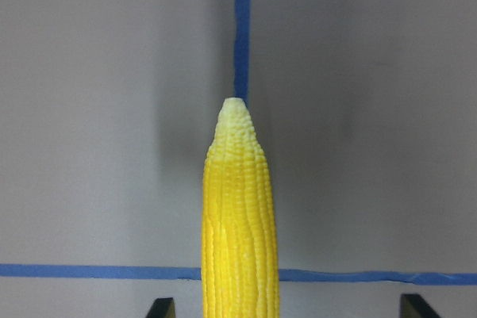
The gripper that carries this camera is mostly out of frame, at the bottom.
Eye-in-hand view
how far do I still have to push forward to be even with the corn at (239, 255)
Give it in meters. The corn at (239, 255) is 0.062 meters ahead.
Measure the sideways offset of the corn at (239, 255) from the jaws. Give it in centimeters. About 2.3 centimeters to the left, I think.
